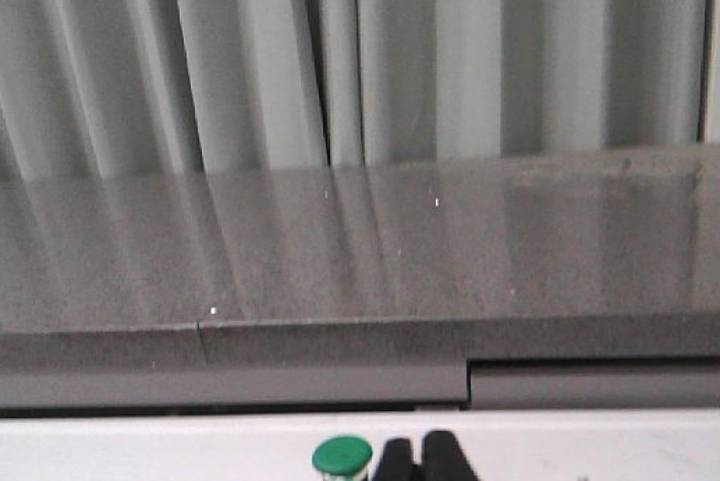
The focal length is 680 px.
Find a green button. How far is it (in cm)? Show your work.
Position in the image: (341, 455)
Edges: (314, 455), (371, 455)
Span in pixels = 371 - 314 = 57 px
Actual span ≈ 3.6 cm
Depth = focal length · actual span / span in pixels = 680 · 3.6 / 57 = 42.9 cm
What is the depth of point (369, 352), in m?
0.573
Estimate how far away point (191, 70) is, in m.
1.069
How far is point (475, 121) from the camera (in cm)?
105.1
